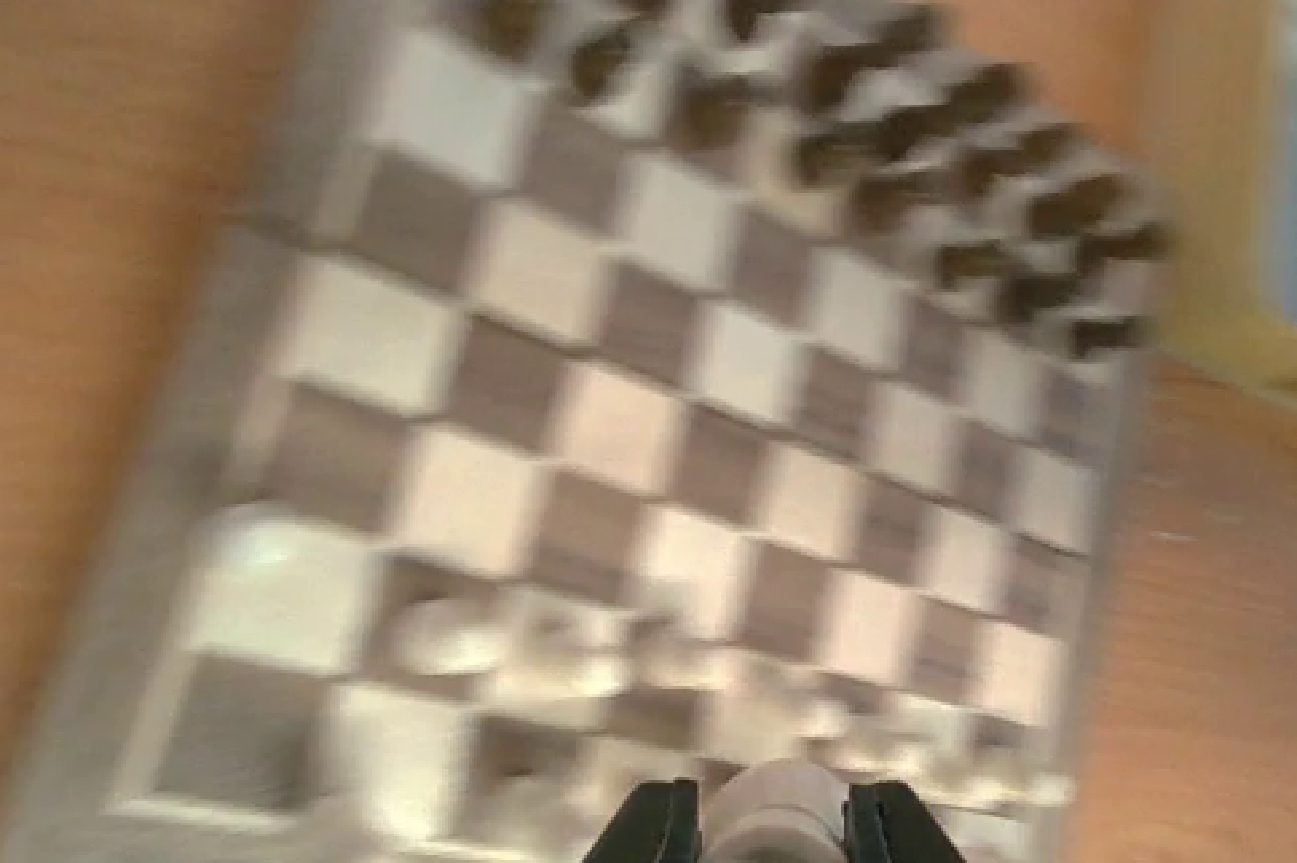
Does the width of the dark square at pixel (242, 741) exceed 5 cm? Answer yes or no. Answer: No
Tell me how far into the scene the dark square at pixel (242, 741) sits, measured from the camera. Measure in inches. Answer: 8.5 in
